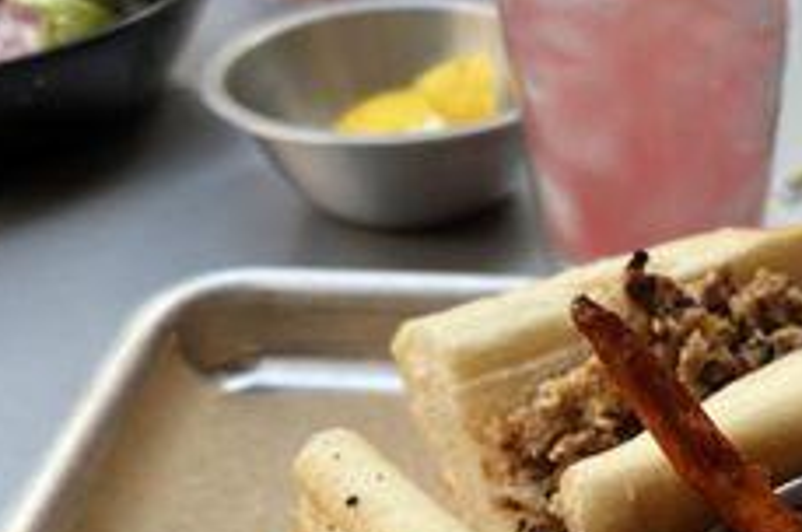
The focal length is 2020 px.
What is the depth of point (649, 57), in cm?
45.6
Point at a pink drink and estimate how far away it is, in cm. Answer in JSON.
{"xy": [646, 75], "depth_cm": 46.0}
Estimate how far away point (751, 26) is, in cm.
45.8
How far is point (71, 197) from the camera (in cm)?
56.6
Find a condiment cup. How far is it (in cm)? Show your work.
Position in the image: (344, 71)
Edges: (215, 57), (516, 159)
Size in the image = sqrt((516 - 215)^2 + (159 - 57)^2) = 318 px
Physical size ≈ 8.4 cm
Distance = focal length * physical size / size in the image = 2020 * 8.4 / 318 = 53.4 cm
